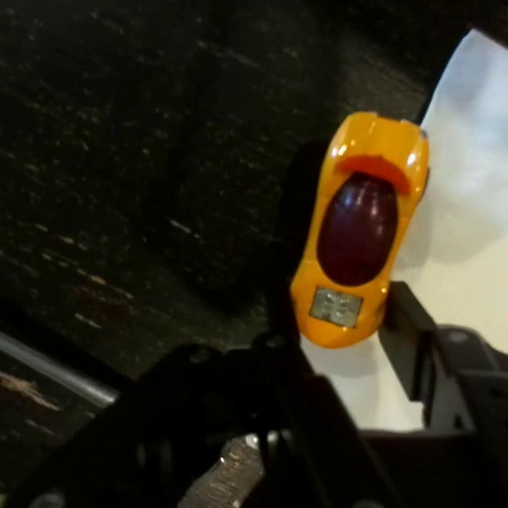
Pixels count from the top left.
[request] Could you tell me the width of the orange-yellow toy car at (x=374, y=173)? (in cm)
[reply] Somewhere near 2.6 cm.
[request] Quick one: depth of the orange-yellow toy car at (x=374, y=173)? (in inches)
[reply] Roughly 5.6 in.
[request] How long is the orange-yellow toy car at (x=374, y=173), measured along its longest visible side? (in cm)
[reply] Estimated 6.7 cm.
